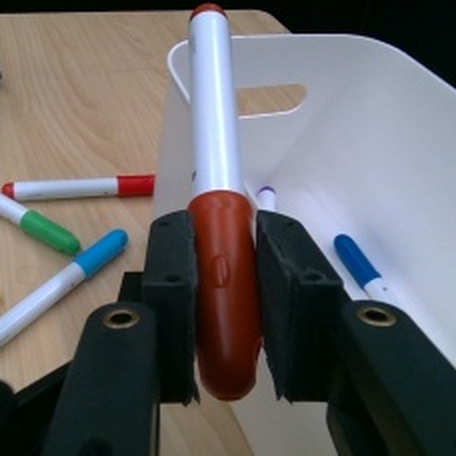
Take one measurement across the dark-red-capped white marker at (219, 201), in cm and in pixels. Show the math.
True span ≈ 1.5 cm
Edges: (190, 203), (248, 200)
Span in pixels = √((248 - 190)² + (203 - 200)²) = 58 px
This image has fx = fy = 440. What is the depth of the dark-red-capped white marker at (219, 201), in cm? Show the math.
Depth = focal length × true span / span in pixels = 440 × 1.5 / 58 = 11.4 cm
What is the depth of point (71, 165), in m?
0.38
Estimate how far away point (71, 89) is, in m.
0.46
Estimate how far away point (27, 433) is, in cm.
6.1
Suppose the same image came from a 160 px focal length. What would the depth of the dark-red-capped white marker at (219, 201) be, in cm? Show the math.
Depth = focal length × true span / span in pixels = 160 × 1.5 / 58 = 4.1 cm
